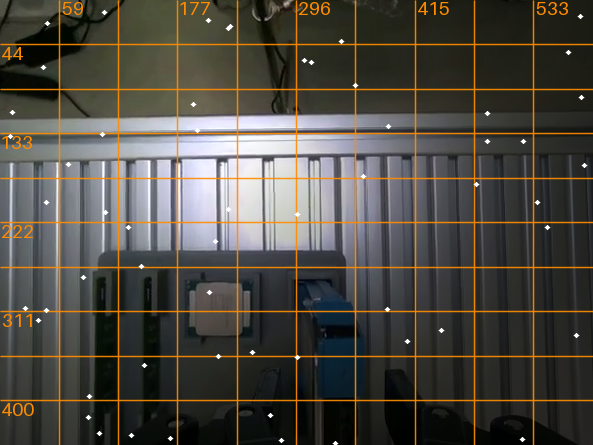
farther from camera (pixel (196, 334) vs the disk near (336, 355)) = pixel (196, 334)
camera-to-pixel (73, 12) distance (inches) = 47.0
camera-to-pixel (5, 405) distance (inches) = 12.9
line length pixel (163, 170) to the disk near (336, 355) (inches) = 9.4
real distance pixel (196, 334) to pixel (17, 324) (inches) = 6.4
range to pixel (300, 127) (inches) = 13.3
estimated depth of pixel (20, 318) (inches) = 13.1
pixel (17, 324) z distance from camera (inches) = 13.1
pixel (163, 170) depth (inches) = 13.3
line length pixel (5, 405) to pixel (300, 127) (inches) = 13.6
